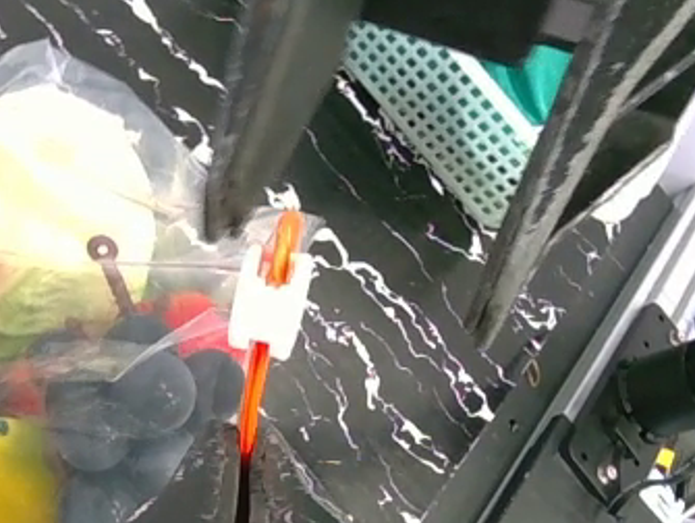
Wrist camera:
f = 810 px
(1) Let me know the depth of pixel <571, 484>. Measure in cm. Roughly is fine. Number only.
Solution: 57
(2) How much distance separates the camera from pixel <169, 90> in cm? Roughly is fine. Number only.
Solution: 51
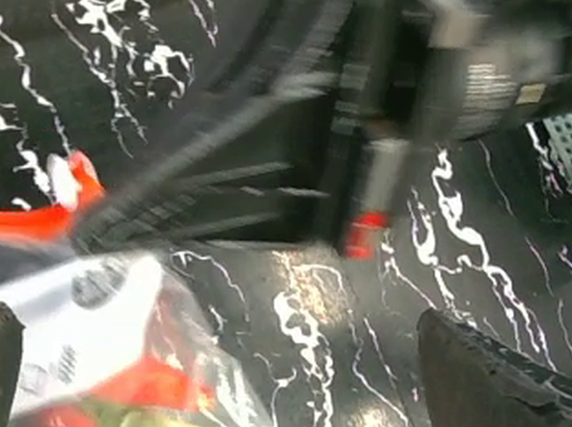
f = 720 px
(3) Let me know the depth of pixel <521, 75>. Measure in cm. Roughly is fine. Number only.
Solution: 23
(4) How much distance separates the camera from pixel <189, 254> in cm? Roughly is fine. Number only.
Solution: 47
